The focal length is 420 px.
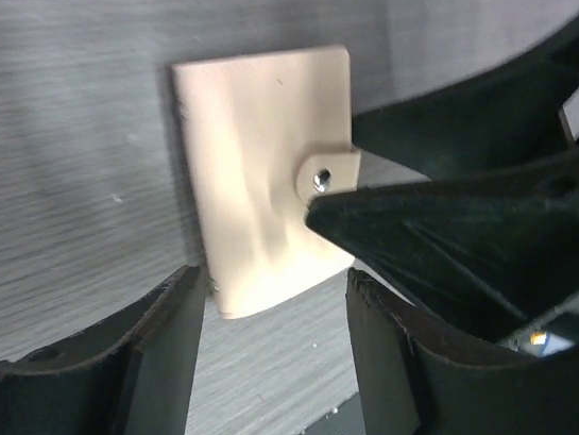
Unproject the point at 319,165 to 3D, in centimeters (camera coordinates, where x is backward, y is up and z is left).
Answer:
(-18.2, 2.3, -1.3)

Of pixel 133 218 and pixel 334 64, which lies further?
pixel 334 64

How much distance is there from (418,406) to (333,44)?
0.554 feet

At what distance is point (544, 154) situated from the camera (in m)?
0.175

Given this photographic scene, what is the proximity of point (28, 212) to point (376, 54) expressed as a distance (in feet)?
0.571

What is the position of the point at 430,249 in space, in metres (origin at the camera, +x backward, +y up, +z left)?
(-0.141, -0.011, -0.048)

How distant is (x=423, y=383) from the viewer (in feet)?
0.238

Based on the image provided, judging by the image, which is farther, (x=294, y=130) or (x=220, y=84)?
(x=294, y=130)

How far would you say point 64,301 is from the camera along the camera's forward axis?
0.151 metres

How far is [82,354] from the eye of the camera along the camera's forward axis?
0.249 feet

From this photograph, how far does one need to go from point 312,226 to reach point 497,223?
61 millimetres

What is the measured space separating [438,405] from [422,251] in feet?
0.269

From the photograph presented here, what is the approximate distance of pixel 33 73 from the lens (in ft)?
0.425

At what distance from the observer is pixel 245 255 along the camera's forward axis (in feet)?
0.581

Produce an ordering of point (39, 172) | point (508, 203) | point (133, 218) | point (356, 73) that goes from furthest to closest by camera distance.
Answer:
point (356, 73) → point (133, 218) → point (39, 172) → point (508, 203)

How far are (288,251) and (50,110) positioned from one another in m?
0.107

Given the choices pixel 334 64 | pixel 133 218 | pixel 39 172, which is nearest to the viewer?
pixel 39 172

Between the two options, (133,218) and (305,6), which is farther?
(305,6)

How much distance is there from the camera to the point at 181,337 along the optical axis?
0.376ft

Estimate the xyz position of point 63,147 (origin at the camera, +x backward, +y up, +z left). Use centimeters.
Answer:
(-13.9, 2.4, 7.6)

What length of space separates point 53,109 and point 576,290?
0.552 ft

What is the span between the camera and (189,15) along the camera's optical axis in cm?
15.5

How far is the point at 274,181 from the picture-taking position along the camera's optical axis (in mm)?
175
